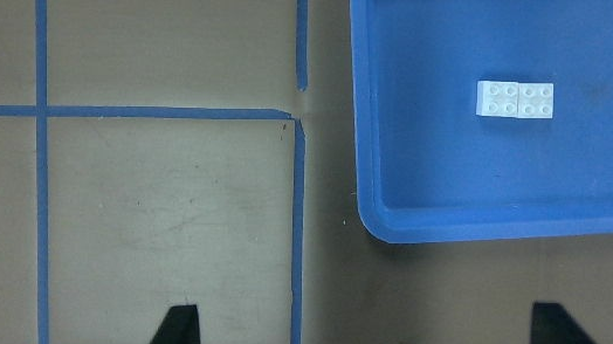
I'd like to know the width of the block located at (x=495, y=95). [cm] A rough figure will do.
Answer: 4 cm
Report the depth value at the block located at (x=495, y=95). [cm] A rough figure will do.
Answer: 50 cm
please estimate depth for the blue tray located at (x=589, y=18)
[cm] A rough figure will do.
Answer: 52 cm
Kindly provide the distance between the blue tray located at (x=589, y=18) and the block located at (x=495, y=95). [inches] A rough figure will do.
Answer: 5 in
